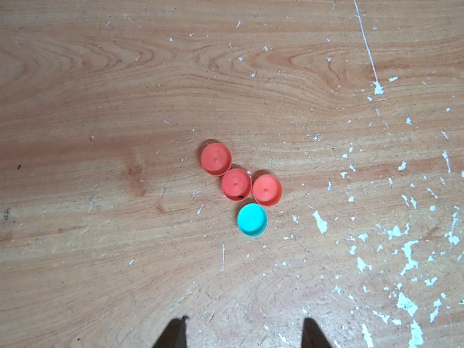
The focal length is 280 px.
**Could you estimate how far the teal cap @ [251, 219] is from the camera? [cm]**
Somewhere near 24 centimeters.

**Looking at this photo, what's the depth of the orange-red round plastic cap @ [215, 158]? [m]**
That's 0.24 meters.

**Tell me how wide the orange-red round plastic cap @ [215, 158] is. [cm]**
About 3 centimeters, judging by the image.

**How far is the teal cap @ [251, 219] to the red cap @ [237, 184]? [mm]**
Just about 31 millimeters.

